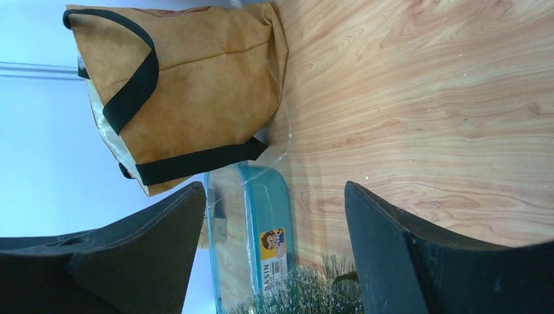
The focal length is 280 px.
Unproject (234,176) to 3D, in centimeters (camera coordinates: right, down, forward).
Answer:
(-9.5, 5.0, 67.7)

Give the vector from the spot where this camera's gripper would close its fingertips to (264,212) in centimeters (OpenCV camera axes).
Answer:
(-0.8, 6.7, 27.2)

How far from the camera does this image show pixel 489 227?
0.694 feet

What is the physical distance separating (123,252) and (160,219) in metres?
0.02

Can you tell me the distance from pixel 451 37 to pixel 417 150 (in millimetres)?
97

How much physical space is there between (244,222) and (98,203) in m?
0.45

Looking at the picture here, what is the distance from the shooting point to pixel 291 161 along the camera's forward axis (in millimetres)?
454

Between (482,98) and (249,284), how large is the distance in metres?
0.60

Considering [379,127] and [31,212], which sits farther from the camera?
[31,212]

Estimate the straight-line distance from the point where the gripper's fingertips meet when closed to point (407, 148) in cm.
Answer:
18.1

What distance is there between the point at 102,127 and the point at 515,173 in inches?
23.23

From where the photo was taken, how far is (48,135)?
0.75m

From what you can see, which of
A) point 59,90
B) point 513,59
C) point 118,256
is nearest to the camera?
point 118,256

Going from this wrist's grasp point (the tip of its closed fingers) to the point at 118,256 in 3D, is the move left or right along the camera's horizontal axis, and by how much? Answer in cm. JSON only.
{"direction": "left", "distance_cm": 3.3}

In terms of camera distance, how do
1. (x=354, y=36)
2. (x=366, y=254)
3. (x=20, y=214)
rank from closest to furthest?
1. (x=366, y=254)
2. (x=354, y=36)
3. (x=20, y=214)

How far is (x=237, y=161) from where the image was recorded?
43.1 cm

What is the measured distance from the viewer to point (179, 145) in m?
0.40

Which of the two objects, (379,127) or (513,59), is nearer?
(513,59)

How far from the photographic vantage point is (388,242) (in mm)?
90

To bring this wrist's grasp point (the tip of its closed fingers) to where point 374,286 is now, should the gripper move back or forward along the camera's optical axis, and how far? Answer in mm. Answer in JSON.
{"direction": "back", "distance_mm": 47}

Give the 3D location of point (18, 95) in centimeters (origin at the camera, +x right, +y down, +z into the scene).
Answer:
(-66.6, -15.5, 72.3)

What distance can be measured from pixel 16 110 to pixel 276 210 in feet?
2.48

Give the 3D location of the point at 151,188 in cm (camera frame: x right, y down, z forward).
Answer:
(-17.2, 4.6, 39.1)

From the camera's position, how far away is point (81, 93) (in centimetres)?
78.5

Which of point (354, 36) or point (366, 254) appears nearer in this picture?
point (366, 254)

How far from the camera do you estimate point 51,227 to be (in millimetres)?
739

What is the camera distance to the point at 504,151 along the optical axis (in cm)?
20.0
